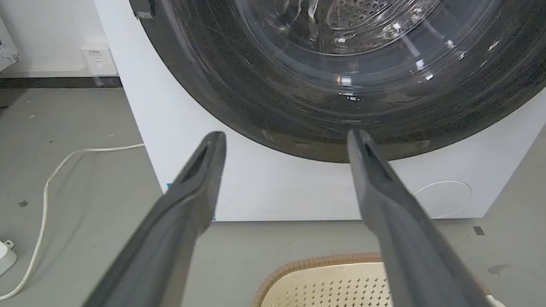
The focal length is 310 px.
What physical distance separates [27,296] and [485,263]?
816 mm

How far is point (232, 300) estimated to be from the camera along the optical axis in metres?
0.532

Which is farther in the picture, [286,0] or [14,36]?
[14,36]

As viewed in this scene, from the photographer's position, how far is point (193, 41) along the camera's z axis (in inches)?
12.80

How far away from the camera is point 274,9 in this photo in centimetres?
35.8

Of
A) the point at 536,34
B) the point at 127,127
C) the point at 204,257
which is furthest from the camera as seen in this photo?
the point at 127,127

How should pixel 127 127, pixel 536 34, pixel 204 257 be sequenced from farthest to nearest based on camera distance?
pixel 127 127
pixel 204 257
pixel 536 34

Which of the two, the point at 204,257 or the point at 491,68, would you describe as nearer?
the point at 491,68

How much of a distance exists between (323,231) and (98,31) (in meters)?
0.870

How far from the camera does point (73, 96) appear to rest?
1.047 m

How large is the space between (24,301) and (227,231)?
0.358m

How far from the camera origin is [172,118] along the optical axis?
435mm

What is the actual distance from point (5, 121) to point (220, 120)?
94.7cm

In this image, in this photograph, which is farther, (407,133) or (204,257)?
(204,257)

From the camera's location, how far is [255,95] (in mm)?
369

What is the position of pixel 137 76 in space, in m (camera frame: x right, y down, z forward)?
(-0.172, -0.097, 0.390)

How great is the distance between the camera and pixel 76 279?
0.579 m

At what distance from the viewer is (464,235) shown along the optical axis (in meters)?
0.594

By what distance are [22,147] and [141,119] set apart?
65.5 centimetres

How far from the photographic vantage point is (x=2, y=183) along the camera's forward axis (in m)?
0.766

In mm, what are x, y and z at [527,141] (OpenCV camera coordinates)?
(392, -16, 441)

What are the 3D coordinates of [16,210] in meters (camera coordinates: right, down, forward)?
(-0.566, 0.124, 0.704)

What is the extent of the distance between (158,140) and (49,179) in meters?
0.475
